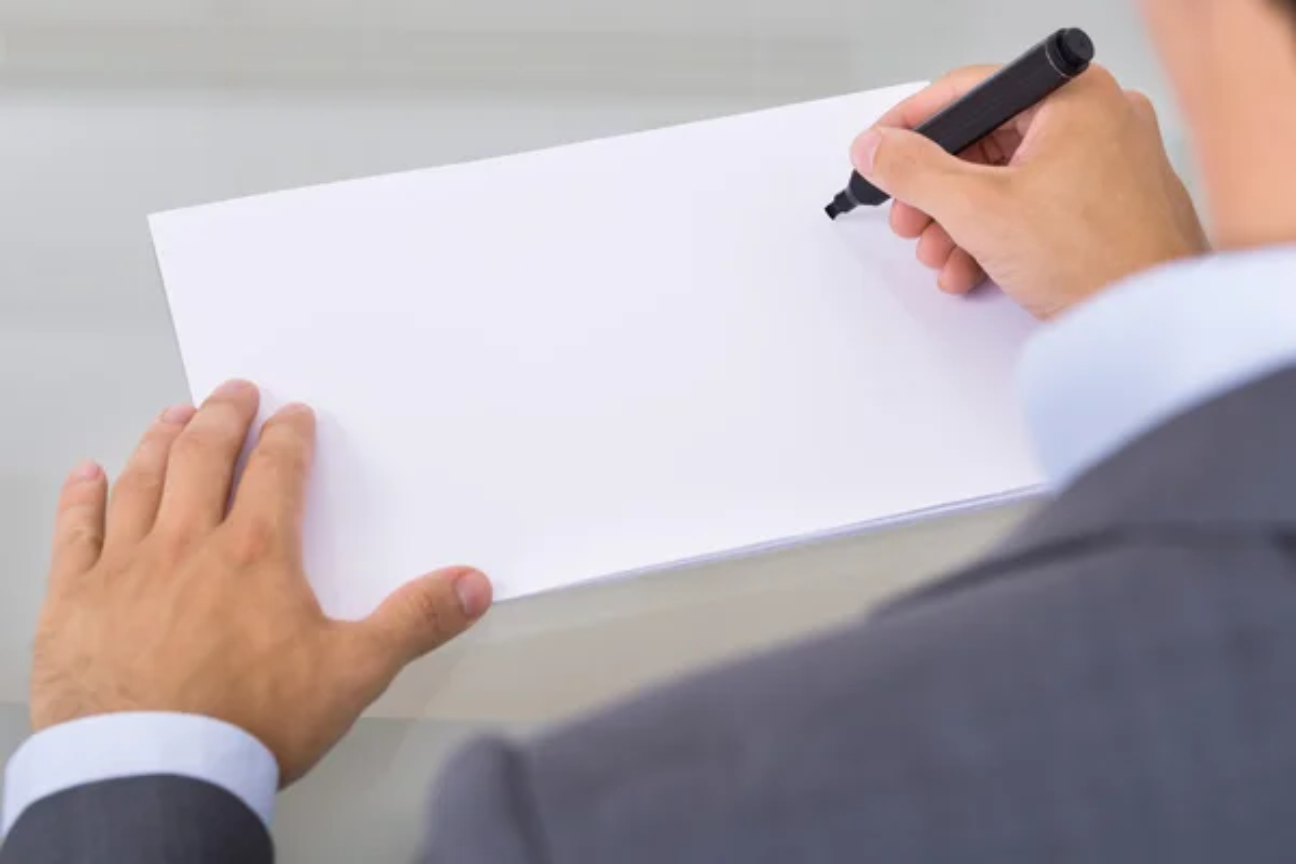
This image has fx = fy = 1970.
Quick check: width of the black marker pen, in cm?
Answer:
1.6 cm
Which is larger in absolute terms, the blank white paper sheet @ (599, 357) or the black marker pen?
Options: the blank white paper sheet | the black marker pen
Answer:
the blank white paper sheet
